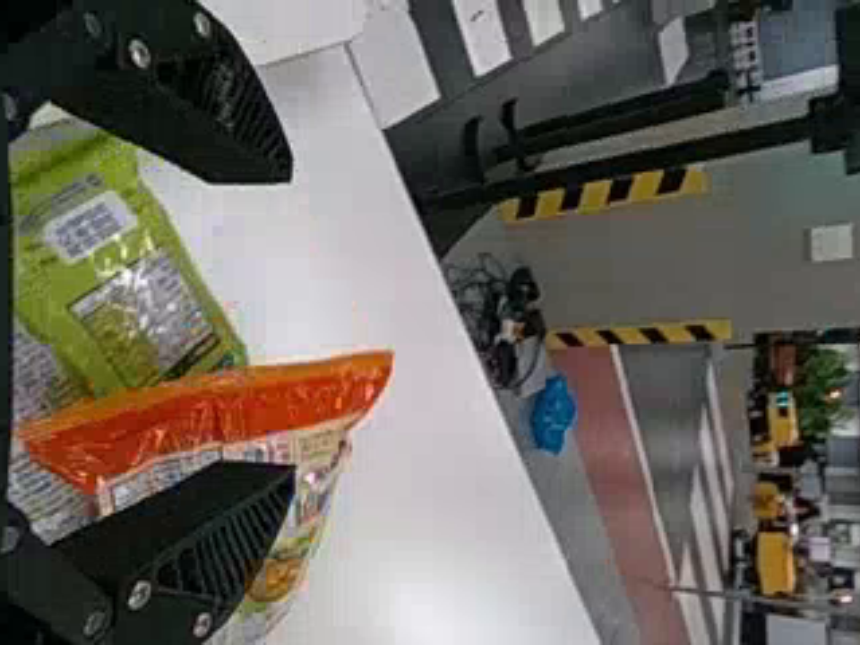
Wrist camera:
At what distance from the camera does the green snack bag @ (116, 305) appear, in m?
0.285 meters
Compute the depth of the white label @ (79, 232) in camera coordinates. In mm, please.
272 millimeters
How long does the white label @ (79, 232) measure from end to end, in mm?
39 millimeters
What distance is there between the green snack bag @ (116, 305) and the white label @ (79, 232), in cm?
3.7 centimeters
